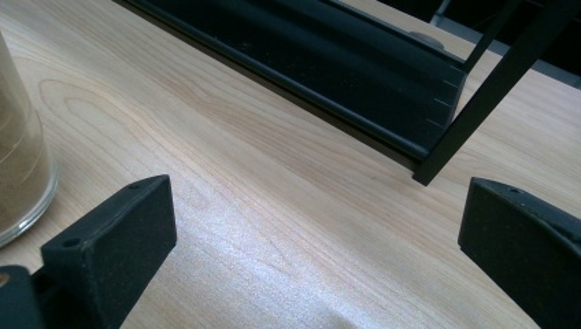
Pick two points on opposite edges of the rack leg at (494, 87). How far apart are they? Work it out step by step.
Real size ≈ 1.5 cm
Edges: (486, 80), (504, 96)
Apparent size = sqrt((504 - 486)^2 + (96 - 80)^2) = 24 px
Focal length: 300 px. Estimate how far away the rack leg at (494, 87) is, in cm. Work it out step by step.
Depth = focal length * real size / apparent size = 300 * 1.5 / 24 = 18.8 cm
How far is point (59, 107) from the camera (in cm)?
20.8
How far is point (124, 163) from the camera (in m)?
0.190
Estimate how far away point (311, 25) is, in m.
0.377
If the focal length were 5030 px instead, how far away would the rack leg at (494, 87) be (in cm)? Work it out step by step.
Depth = focal length * real size / apparent size = 5030 * 1.5 / 24 = 314.4 cm
